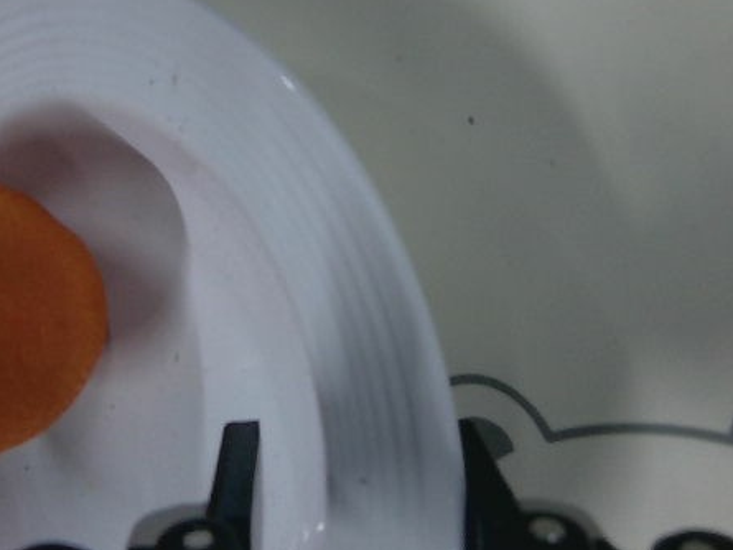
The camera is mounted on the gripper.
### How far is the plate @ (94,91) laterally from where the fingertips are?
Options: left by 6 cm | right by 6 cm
left by 6 cm

